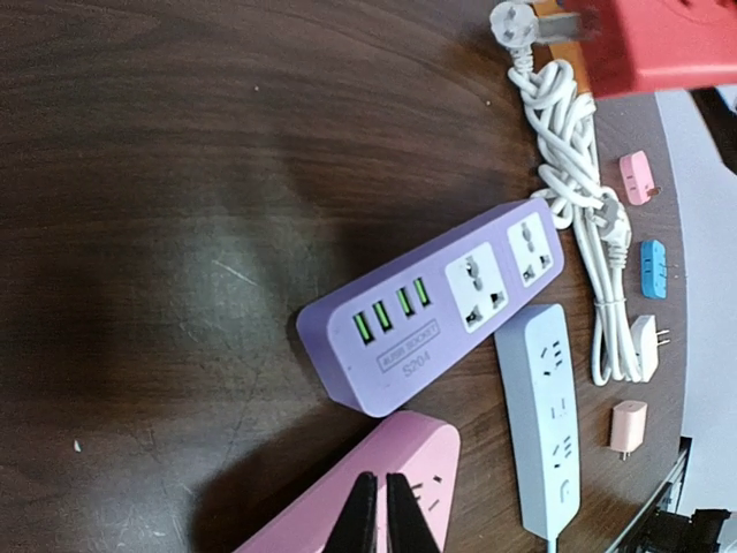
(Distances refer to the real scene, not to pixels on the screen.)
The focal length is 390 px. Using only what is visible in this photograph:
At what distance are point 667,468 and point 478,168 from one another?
0.593 metres

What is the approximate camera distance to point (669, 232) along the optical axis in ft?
1.481

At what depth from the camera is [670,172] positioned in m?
0.488

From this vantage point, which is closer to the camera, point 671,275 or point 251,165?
point 251,165

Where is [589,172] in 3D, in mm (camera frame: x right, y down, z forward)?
(145, -79, 231)

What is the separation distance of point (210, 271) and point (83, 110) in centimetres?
8.9

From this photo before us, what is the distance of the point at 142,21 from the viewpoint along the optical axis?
0.408ft

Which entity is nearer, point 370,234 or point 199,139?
point 199,139

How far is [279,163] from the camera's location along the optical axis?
161 mm

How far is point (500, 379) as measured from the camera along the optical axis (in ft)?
0.750

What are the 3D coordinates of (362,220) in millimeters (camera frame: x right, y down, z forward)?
(-8, -32, 182)

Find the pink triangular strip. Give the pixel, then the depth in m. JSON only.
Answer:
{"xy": [403, 447], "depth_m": 0.153}

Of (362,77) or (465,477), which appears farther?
(465,477)

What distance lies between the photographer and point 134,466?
4.79 inches

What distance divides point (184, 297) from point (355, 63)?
146 millimetres

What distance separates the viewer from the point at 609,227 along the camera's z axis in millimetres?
266

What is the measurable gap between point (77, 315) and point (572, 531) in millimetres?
412

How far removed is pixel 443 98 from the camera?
216mm
